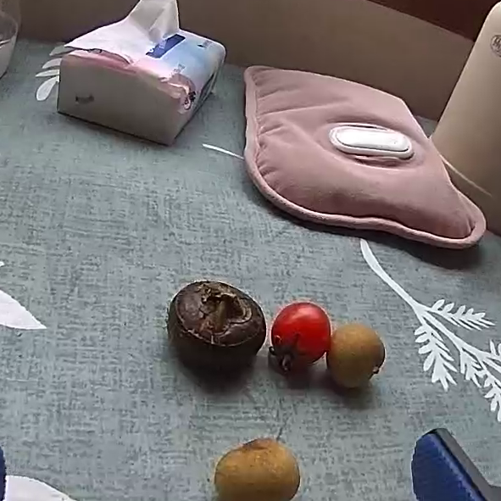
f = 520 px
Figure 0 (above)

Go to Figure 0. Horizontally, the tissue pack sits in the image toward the left.
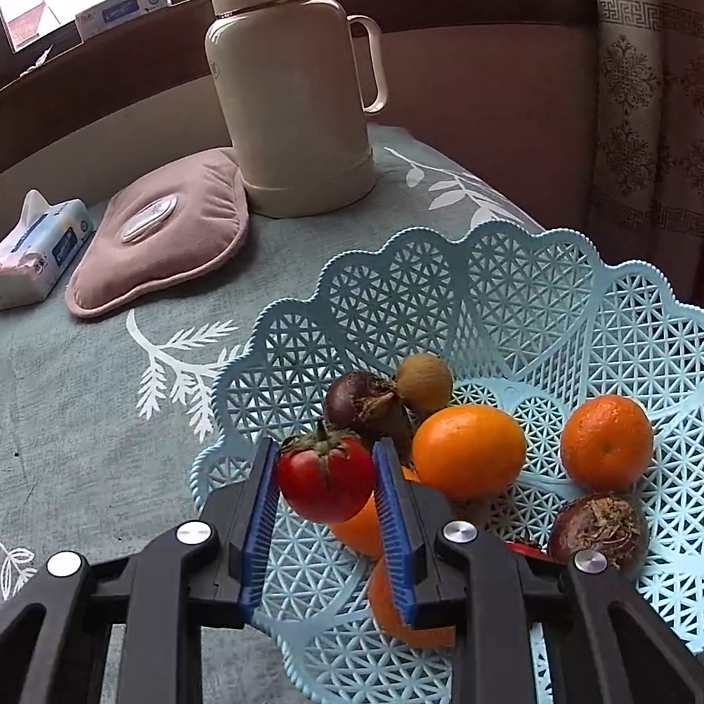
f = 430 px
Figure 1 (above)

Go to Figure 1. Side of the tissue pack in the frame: left.
